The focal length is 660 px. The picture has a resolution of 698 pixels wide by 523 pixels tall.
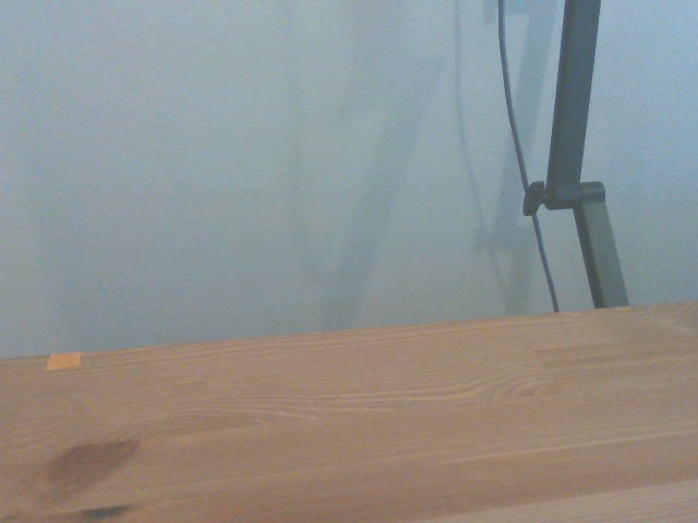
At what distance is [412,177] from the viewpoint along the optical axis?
0.774 m

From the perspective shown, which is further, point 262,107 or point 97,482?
point 262,107

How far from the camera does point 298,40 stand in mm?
669

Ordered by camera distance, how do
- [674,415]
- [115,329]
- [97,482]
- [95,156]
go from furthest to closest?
[115,329] > [95,156] > [674,415] > [97,482]

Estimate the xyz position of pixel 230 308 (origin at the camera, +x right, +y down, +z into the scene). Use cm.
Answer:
(-14.4, 5.0, 82.4)

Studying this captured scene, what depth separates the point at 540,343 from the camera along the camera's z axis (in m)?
0.505

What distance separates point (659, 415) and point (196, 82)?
0.515 meters

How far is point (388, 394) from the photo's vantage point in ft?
1.473

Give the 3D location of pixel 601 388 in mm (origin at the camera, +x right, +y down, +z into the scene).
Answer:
(179, 84, 467)

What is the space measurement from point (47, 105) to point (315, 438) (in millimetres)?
458

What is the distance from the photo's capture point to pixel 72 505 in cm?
36.5

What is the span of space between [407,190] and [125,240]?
329 millimetres

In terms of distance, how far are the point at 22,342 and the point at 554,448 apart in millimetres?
642

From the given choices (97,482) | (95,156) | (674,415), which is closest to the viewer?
(97,482)

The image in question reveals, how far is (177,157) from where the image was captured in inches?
27.95

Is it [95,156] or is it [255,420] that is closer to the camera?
[255,420]

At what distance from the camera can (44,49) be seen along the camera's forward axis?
0.633 metres

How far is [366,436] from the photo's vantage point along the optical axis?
0.418m

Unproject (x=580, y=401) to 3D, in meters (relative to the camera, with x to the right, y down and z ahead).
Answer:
(0.161, 0.091, 0.455)

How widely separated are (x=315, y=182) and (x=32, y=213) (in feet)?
1.009

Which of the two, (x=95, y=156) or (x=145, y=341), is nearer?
(x=95, y=156)

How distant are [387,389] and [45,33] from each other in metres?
0.470

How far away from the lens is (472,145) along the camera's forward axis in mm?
768
